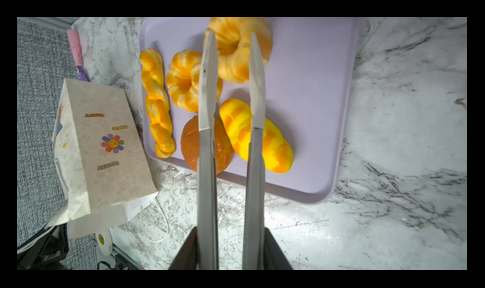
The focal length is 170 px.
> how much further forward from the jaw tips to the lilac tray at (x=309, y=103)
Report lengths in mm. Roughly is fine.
141
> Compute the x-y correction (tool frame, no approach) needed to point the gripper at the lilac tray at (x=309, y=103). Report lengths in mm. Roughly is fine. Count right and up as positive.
[+99, +36]
